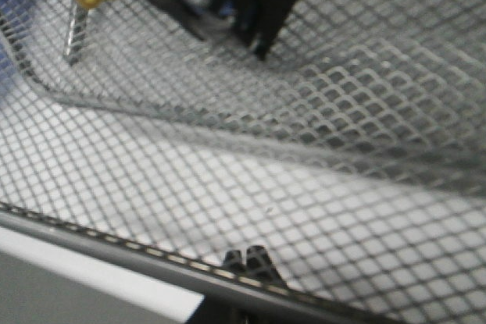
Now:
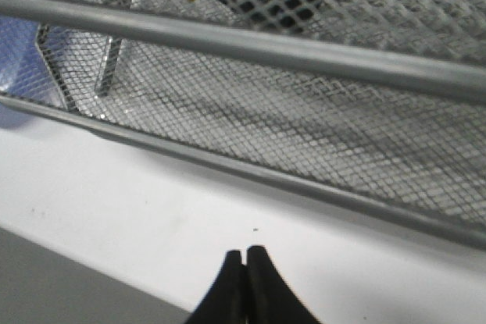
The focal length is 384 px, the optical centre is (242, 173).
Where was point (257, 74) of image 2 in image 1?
hidden
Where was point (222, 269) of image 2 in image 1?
on the gripper
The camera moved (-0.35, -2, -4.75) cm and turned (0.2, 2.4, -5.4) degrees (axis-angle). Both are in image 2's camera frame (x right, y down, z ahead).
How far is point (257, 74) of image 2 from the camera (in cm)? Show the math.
Match in image 1: hidden, so can't triangulate
Depth by eye ≈ 25.2 cm
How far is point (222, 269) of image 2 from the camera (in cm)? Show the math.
Match in image 1: it moves with the camera, so can't triangulate
Depth by eye ≈ 9.8 cm
